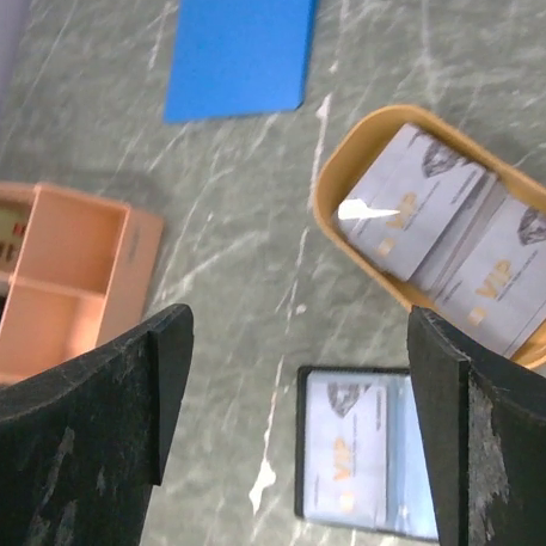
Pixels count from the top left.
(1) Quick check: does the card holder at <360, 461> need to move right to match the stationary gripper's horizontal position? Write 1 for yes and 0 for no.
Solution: 0
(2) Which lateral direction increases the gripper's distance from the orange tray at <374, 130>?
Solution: left
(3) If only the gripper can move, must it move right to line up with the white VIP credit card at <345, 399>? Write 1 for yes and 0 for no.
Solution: 1
